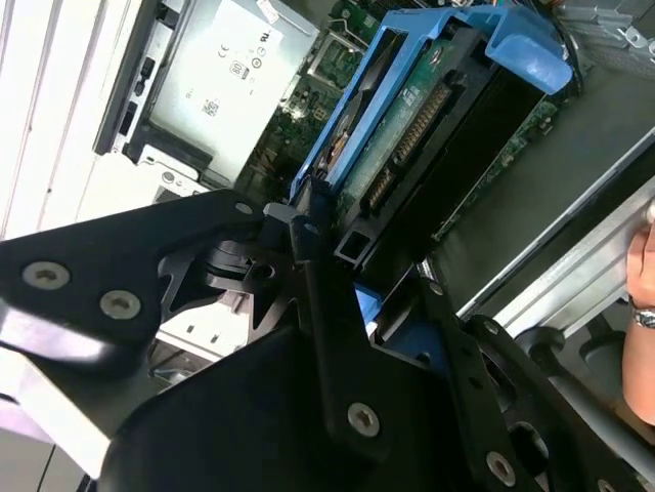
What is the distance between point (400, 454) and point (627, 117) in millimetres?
368

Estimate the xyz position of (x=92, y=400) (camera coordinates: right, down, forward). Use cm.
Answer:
(-3.6, 2.4, 6.1)

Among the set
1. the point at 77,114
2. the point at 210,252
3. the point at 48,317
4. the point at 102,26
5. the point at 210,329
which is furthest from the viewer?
the point at 210,329

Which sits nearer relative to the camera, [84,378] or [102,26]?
[84,378]

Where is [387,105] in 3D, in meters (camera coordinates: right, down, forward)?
(0.021, -0.047, 0.136)

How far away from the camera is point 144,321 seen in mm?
68

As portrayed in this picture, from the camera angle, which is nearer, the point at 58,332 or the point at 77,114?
the point at 58,332

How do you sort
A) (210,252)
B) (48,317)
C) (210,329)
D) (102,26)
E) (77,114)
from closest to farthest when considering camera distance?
1. (48,317)
2. (210,252)
3. (102,26)
4. (77,114)
5. (210,329)

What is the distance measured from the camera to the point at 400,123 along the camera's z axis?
11.7 cm

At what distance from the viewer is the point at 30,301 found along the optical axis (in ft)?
0.201

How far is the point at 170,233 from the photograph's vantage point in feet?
0.294

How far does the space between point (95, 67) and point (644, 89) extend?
1.698 feet

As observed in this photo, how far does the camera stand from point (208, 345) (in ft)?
2.118

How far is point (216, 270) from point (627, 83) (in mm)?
408

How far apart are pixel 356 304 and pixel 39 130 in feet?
1.719

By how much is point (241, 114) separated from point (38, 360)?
0.258 m

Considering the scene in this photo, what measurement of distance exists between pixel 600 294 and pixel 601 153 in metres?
0.341

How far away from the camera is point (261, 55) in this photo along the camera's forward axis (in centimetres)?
27.3

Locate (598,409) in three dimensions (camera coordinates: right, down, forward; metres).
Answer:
(0.375, 0.227, 0.552)

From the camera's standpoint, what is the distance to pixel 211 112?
0.294 metres

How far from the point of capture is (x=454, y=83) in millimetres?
102

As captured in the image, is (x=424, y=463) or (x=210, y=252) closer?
(x=424, y=463)

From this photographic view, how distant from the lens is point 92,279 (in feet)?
0.230
